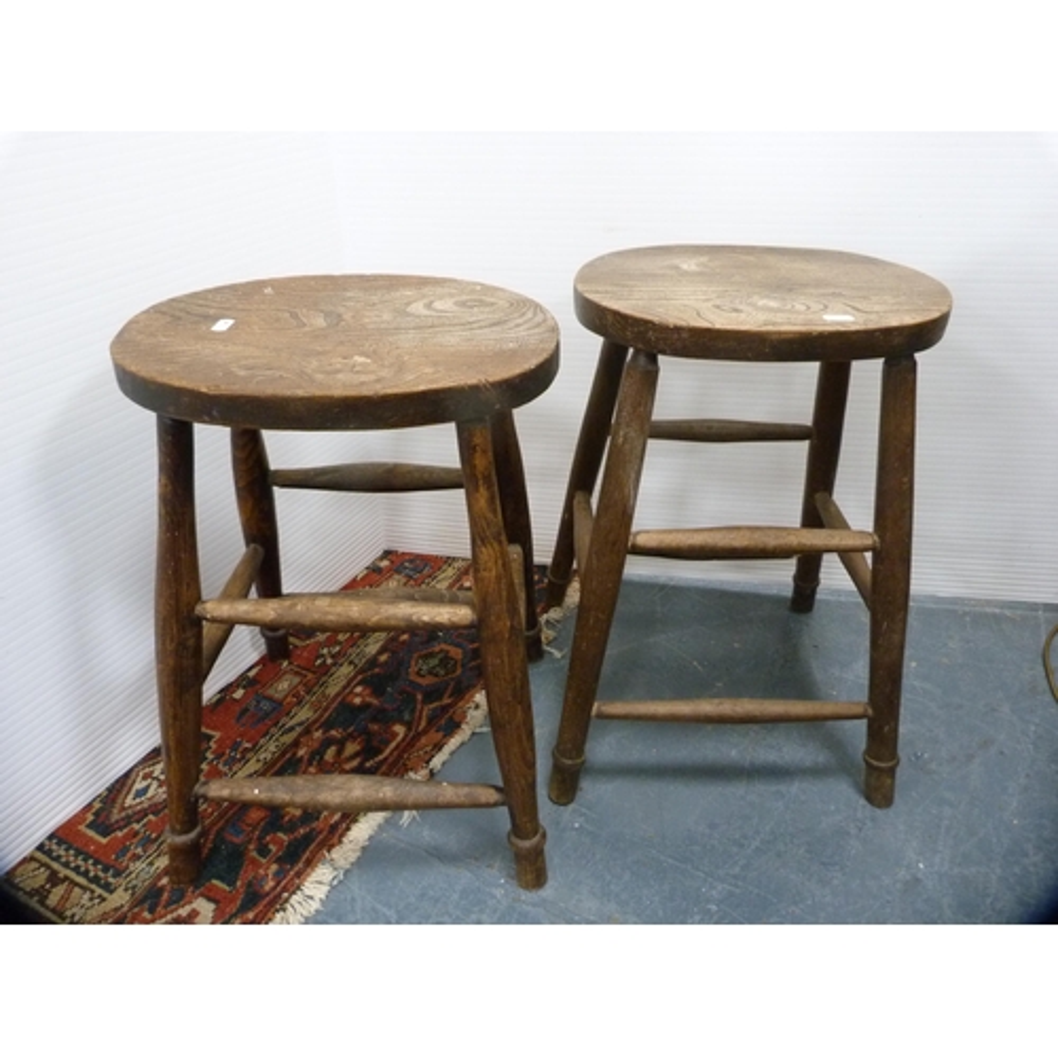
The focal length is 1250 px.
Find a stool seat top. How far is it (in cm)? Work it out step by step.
Location: (339, 352)
Edge pixels: (115, 360), (555, 348)
Apparent size = √((555 − 115)² + (360 − 348)²) = 440 px
Actual size ≈ 36.4 cm
Depth = focal length × actual size ÷ apparent size = 1250 × 36.4 ÷ 440 = 103.4 cm
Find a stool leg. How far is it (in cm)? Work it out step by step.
Location: (504, 652)
Edge pixels: (475, 424), (534, 885)
Apparent size = √((534 − 475)² + (885 − 424)²) = 465 px
Actual size ≈ 40.3 cm
Depth = focal length × actual size ÷ apparent size = 1250 × 40.3 ÷ 465 = 108.3 cm
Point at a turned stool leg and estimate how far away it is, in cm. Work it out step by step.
Location: (180, 642)
Edge pixels: (172, 422), (185, 883)
Apparent size = √((185 − 172)² + (883 − 422)²) = 461 px
Actual size ≈ 41.3 cm
Depth = focal length × actual size ÷ apparent size = 1250 × 41.3 ÷ 461 = 112.0 cm
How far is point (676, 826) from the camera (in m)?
1.28
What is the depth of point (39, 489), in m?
1.19
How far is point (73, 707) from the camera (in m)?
1.28
